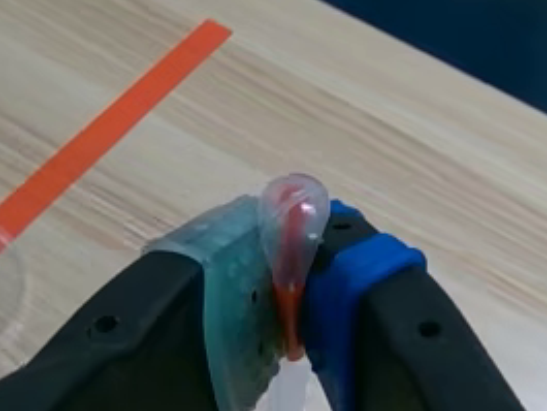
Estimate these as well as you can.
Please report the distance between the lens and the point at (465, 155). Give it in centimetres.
48 centimetres

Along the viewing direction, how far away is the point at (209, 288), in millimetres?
104 millimetres

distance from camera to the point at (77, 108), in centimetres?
47 centimetres

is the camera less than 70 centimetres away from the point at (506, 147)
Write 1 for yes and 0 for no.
1

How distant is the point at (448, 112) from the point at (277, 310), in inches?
16 inches

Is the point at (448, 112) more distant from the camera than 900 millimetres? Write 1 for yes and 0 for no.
0

